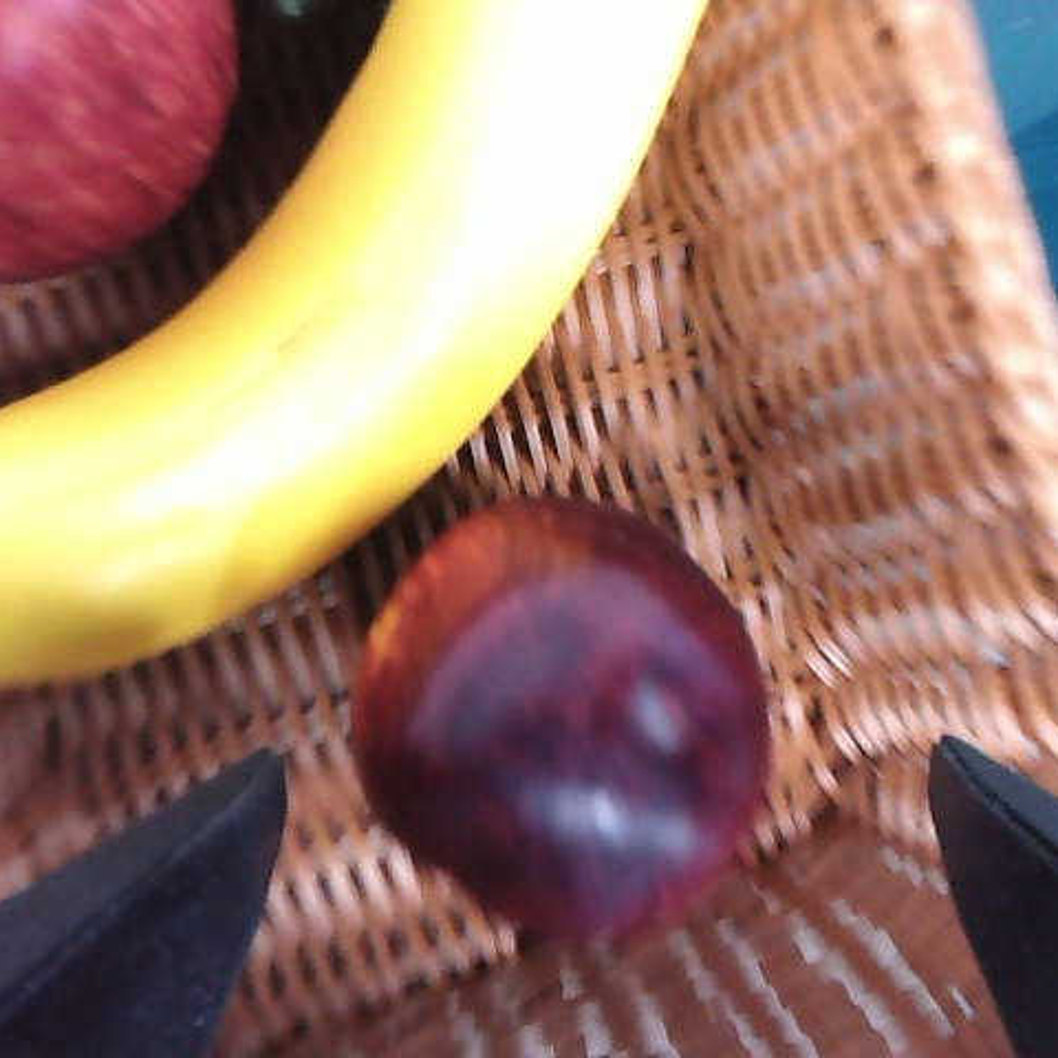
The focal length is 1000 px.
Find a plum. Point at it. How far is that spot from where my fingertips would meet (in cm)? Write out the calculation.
Where the fingertips would meet: pixel (619, 770), depth ≈ 12.3 cm
Plum: pixel (563, 717), depth ≈ 12.2 cm
Forward = object depth - fingertip depth = 12.2 - 12.3 = -0.1 cm
Right of the fingertips ≈ -0.7 cm
Down from the fingertips ≈ -0.7 cm
Distance = √(forward² + right² + down²) = √((-0.1)² + (-0.7)² + (-0.7)²) = 1.0 cm
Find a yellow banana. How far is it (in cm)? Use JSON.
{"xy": [309, 375], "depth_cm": 13.6}
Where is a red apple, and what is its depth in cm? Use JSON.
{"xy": [42, 122], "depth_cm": 11.6}
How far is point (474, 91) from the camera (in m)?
0.135
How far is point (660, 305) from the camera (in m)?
0.190
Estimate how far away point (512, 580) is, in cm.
12.5
